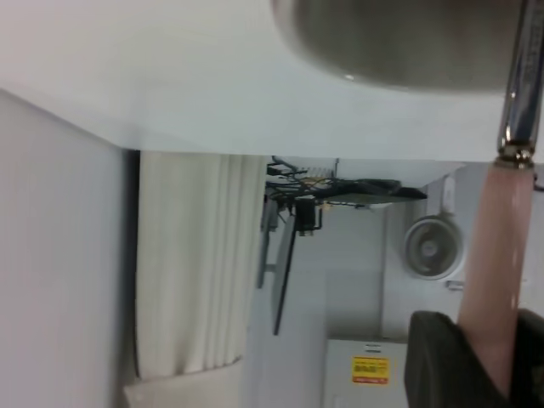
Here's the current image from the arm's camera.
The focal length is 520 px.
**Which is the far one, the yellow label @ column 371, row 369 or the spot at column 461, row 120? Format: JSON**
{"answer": "yellow label @ column 371, row 369"}

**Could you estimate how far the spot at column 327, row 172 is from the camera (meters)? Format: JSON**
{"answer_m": 1.447}

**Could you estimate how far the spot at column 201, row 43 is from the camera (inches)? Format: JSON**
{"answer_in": 12.9}

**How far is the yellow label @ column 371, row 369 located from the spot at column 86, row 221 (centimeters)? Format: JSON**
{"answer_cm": 198.6}

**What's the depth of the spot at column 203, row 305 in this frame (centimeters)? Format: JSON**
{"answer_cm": 80.6}

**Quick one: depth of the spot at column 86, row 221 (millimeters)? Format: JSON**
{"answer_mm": 632}

